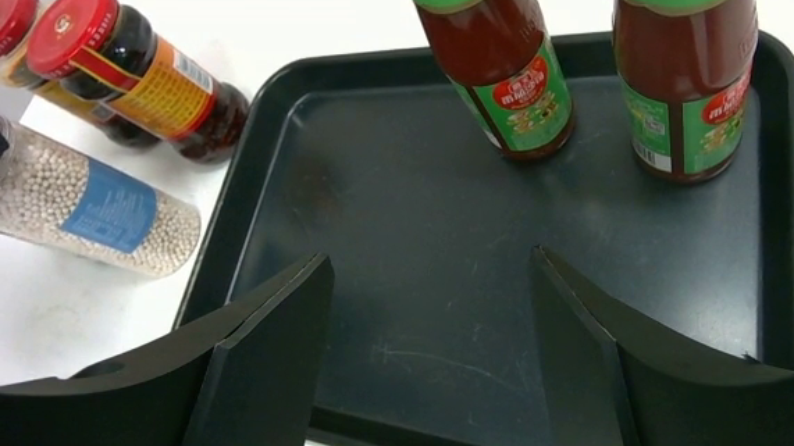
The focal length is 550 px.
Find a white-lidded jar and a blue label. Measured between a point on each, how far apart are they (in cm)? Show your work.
White-lidded jar: at (66, 200), depth ≈ 31.2 cm
Blue label: at (116, 211), depth ≈ 34.0 cm
Offset in the image plane ≈ 1.4 cm
Depth offset = 34.0 − 31.2 = 2.8 cm
Straight-line distance = √(offset in the image plane² + depth offset²) = √(1.4² + 2.8²) = 3.1 cm
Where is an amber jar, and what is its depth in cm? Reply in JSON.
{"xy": [93, 45], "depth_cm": 31.0}
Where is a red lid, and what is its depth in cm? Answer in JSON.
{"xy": [78, 21], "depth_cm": 31.7}
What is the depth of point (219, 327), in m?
0.092
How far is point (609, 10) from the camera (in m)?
0.342
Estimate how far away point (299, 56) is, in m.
0.438
